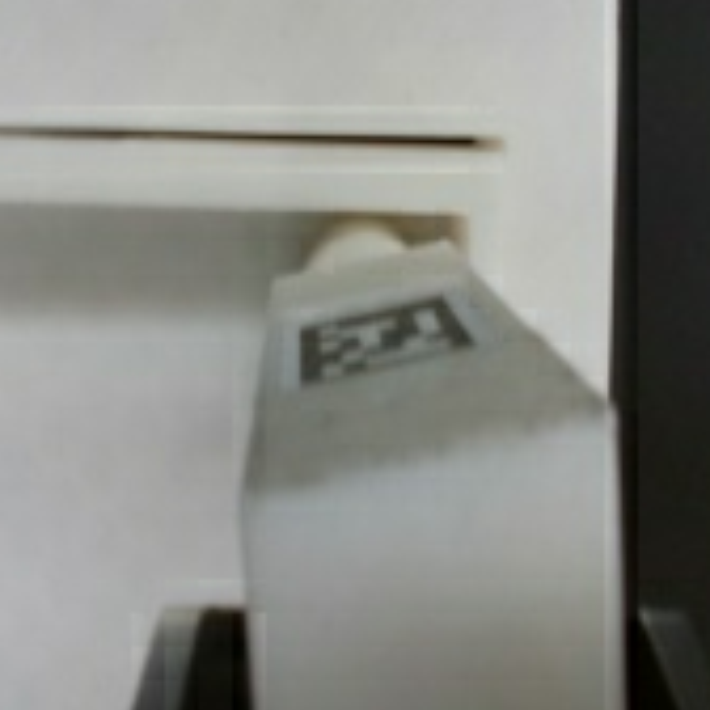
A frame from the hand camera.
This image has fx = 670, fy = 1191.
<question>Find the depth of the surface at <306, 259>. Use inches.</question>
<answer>About 5.7 in.</answer>
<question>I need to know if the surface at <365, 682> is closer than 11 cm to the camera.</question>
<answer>Yes.</answer>
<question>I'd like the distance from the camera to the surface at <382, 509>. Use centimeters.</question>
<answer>About 6.1 cm.</answer>
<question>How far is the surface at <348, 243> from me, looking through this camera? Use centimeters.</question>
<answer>About 12.2 cm.</answer>
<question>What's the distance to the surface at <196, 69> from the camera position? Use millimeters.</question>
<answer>About 115 mm.</answer>
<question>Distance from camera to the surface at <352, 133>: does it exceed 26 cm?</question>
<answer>No.</answer>
